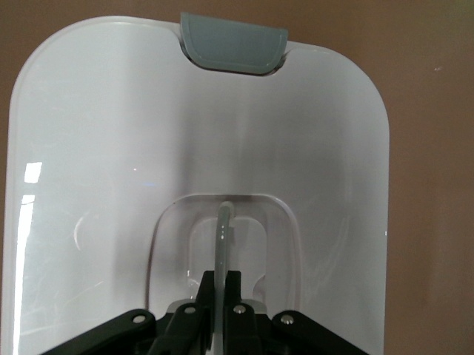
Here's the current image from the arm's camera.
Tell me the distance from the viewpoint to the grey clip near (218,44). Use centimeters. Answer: Its depth is about 16.9 cm.
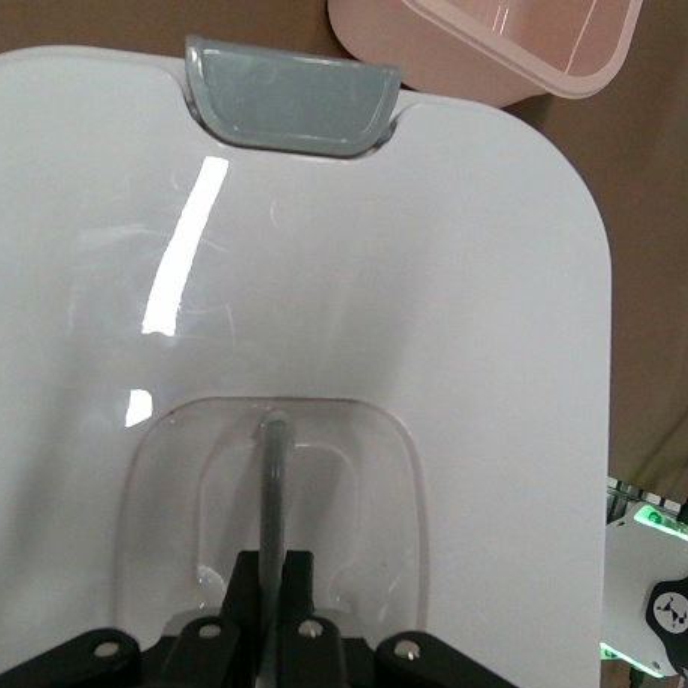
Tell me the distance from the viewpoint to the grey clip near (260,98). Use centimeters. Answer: Its depth is about 15.9 cm.
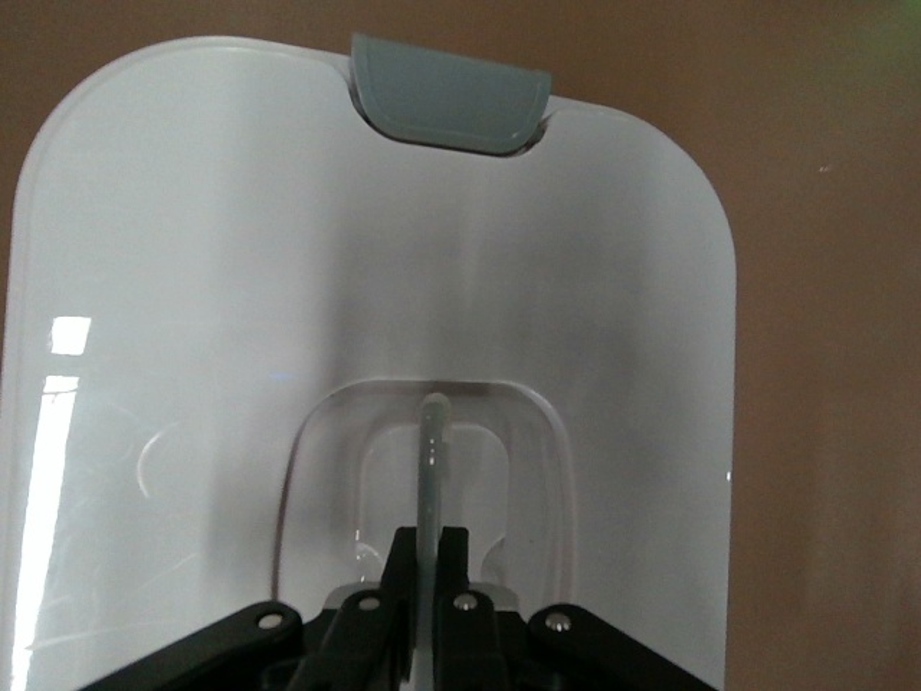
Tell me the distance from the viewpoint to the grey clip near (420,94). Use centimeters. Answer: Its depth is about 17.6 cm.
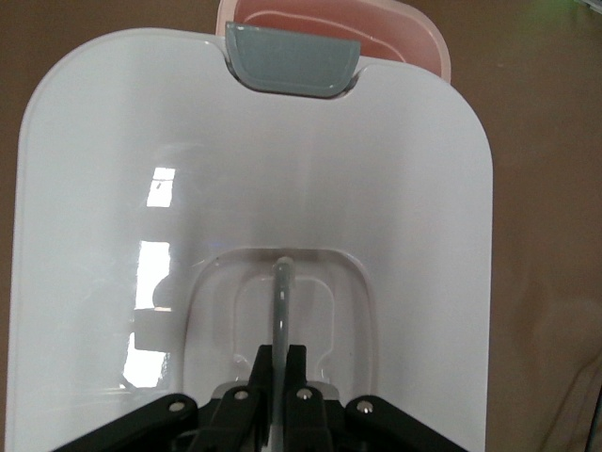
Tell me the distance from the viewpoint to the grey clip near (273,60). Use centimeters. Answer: Its depth is about 16.1 cm.
